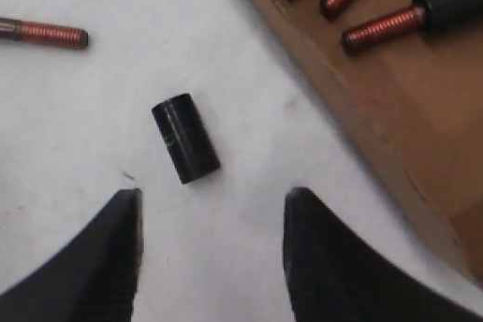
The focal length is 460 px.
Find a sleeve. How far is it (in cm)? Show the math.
Position in the image: (186, 140)
Edges: (169, 98), (202, 177)
Apparent span = √((202 − 169)² + (177 − 98)²) = 86 px
Real span ≈ 3.5 cm
Depth = focal length × real span ÷ apparent span = 460 × 3.5 ÷ 86 = 18.7 cm
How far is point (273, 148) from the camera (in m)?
0.200
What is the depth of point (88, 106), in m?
0.209
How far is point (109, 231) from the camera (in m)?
0.090
